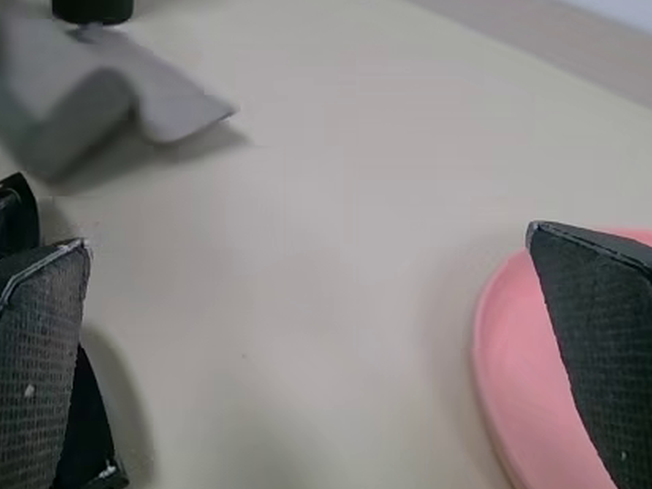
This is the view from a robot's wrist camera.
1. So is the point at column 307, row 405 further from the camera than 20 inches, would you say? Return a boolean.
false
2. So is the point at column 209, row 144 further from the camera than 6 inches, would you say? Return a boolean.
true
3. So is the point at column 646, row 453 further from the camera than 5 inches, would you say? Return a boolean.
false
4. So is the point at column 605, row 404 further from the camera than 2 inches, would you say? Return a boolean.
true
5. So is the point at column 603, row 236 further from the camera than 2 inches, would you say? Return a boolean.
true
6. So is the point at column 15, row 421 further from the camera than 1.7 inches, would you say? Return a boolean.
true
